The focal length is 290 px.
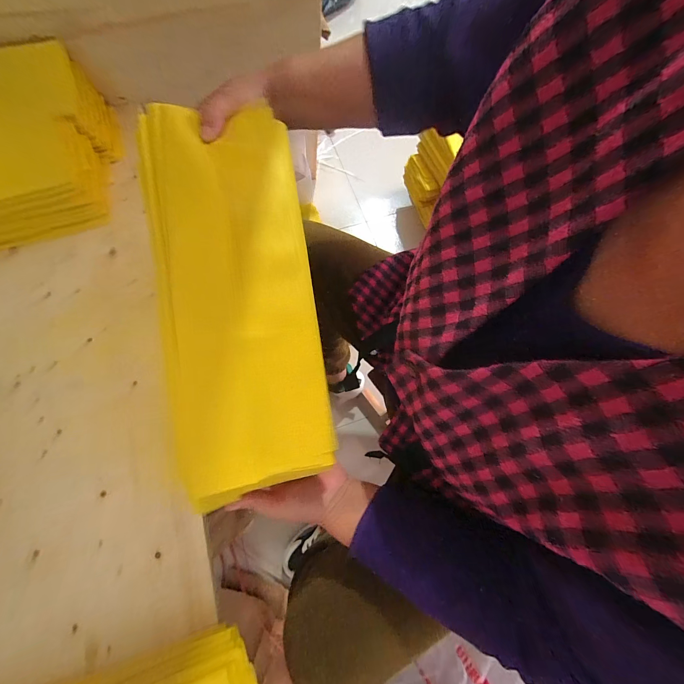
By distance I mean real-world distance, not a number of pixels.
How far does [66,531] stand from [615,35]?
0.64 metres

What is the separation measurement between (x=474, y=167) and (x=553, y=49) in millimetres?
59

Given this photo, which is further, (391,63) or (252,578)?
(252,578)

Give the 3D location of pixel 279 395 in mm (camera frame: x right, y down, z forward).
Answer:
(-58, 50, 274)

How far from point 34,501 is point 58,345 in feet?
0.68

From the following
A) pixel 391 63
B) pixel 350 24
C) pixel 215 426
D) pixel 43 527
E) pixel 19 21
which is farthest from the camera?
pixel 350 24

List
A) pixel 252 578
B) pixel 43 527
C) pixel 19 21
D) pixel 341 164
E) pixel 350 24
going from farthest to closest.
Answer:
pixel 350 24
pixel 341 164
pixel 252 578
pixel 19 21
pixel 43 527

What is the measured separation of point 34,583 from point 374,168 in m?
1.24

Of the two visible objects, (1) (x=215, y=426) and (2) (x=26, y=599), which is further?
(2) (x=26, y=599)

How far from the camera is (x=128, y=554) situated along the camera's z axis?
1.166 ft

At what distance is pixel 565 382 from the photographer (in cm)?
15.8

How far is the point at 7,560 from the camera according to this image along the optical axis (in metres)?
0.36

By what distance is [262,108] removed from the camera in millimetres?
306

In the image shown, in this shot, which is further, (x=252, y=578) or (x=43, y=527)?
(x=252, y=578)

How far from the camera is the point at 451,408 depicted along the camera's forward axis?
0.21 m

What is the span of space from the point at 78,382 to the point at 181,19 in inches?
23.16

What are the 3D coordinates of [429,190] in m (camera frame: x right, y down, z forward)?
(0.257, -0.441, 0.856)

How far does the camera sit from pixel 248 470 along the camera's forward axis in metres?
0.25

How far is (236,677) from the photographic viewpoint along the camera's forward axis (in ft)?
0.84

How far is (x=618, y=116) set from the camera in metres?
0.14

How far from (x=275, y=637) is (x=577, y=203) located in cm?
90.6

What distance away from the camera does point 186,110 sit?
28.6 centimetres

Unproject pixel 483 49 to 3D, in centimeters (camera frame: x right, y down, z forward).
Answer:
(15.0, -31.0, 31.0)
